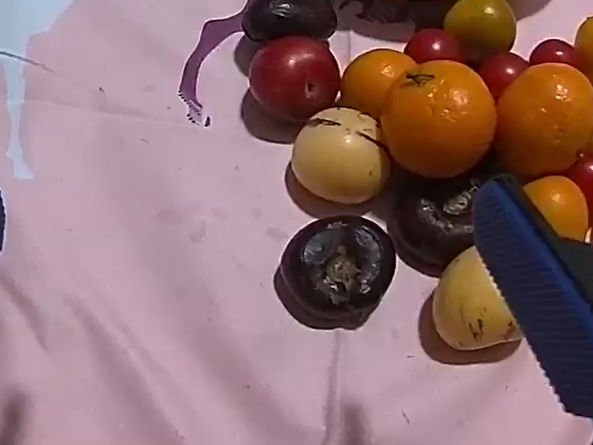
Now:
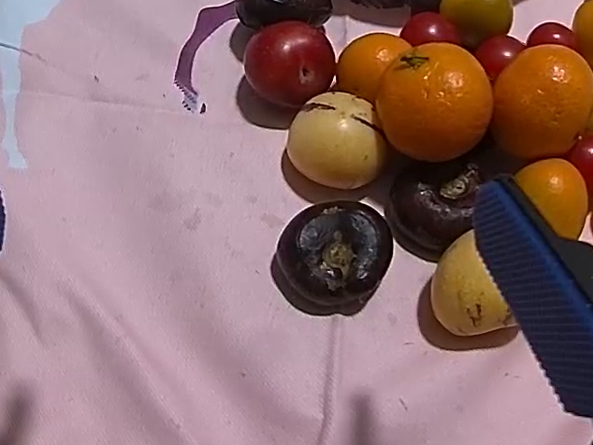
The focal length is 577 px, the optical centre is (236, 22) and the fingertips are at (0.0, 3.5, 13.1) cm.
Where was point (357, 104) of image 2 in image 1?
[362, 120]
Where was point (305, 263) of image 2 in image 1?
[309, 277]
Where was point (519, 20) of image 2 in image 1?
[522, 36]
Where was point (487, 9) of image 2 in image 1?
[491, 26]
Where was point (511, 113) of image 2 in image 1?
[514, 131]
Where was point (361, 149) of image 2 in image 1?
[365, 164]
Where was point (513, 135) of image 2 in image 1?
[515, 152]
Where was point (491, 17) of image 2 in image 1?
[495, 33]
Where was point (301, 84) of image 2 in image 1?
[306, 99]
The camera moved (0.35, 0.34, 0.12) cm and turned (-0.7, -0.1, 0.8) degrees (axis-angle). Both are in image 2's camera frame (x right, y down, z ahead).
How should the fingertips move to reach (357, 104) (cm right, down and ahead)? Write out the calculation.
Match in image 1: (362, 120)
Lens distortion: small
Corrected for the turn = (362, 120) rotated by (0.7, 0.1, -0.8) degrees = (364, 111)
Parallax in x = 364 - 357 = 7 px, too small to triangulate
Depth by eye ~ 22.1 cm
Right of the camera ~ 4.8 cm
Down from the camera ~ 3.2 cm
Offset = (right, down, depth) - fingertips = (4.8, 3.2, 22.1) - (0.0, 3.5, 13.1) = (4.8, -0.3, 9.0) cm
Between the fingers? no
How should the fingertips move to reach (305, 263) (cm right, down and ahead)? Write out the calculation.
Match in image 1: (309, 277)
Lens distortion: too large to triangulate
Depth by eye ~ 18.8 cm
Right of the camera ~ 2.4 cm
Down from the camera ~ 8.4 cm
Offset = (right, down, depth) - fingertips = (2.4, 8.4, 18.8) - (0.0, 3.5, 13.1) = (2.4, 4.9, 5.7) cm
Between the fingers? no
